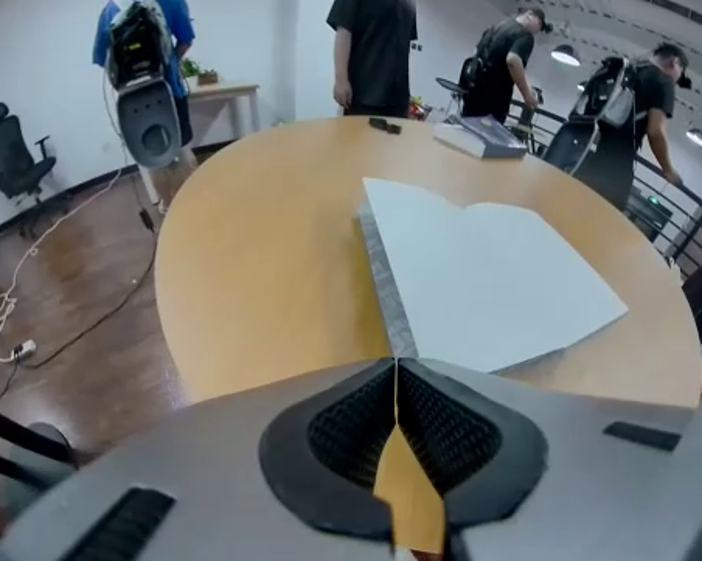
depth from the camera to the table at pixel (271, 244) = 9.7 inches
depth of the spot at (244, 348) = 6.8 inches
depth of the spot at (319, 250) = 9.5 inches
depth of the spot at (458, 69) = 106.8 inches
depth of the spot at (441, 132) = 21.4 inches
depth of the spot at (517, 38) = 33.9 inches
